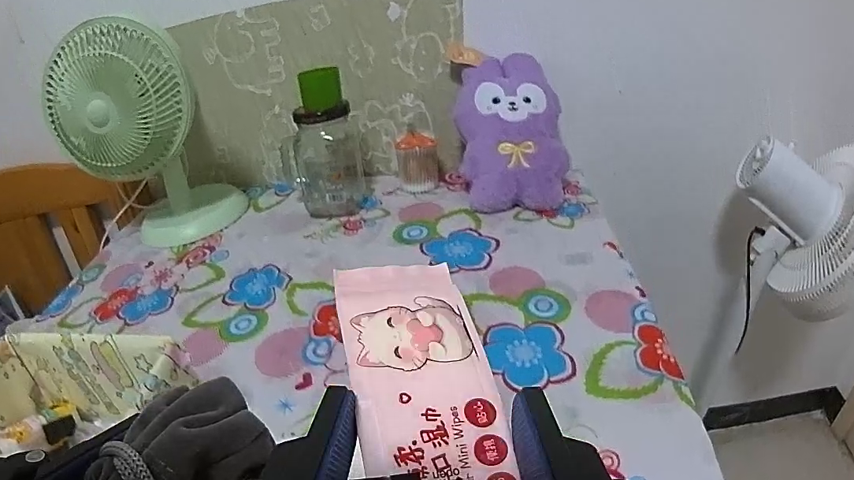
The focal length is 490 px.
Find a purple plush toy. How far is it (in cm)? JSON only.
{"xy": [505, 106], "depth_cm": 57.0}
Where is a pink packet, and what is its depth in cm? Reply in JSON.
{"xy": [430, 411], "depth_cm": 12.0}
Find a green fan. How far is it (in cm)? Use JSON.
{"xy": [120, 106], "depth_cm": 44.1}
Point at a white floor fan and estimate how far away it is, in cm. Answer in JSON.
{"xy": [837, 212], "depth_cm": 49.9}
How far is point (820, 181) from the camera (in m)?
0.512
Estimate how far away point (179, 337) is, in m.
0.428
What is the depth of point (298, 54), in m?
0.629
